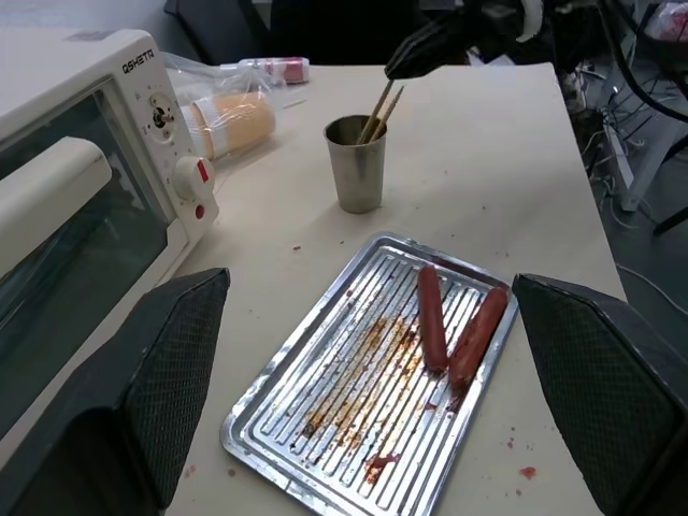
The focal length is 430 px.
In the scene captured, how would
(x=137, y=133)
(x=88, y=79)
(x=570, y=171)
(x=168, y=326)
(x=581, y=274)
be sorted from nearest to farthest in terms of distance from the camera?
1. (x=168, y=326)
2. (x=88, y=79)
3. (x=137, y=133)
4. (x=581, y=274)
5. (x=570, y=171)

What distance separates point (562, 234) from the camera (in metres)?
0.407

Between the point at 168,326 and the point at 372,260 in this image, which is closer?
the point at 168,326

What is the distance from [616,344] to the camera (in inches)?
2.64

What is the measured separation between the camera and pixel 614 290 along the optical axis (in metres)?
0.352

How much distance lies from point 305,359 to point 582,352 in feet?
0.879

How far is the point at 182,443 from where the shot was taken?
0.242ft

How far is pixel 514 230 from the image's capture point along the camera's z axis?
1.372 ft

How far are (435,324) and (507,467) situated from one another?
10.5cm

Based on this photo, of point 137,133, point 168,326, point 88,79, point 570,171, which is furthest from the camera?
point 570,171

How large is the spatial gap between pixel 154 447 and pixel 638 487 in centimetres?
7.2

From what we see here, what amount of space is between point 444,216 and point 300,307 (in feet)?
0.598

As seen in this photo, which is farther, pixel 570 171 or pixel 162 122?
pixel 570 171

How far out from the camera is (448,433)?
0.273 m

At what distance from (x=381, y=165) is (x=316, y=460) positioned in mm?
277

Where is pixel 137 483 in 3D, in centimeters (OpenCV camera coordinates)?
(-3.1, 3.4, 6.3)

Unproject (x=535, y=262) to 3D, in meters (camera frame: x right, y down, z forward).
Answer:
(0.174, 0.004, 0.384)

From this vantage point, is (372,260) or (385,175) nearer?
(372,260)

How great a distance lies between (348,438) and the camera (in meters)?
0.280

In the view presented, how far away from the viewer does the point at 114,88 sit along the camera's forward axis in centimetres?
28.8

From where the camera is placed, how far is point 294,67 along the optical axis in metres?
0.676

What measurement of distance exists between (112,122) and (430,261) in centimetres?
27.5

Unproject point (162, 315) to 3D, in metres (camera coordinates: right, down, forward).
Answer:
(-0.030, 0.009, 0.070)
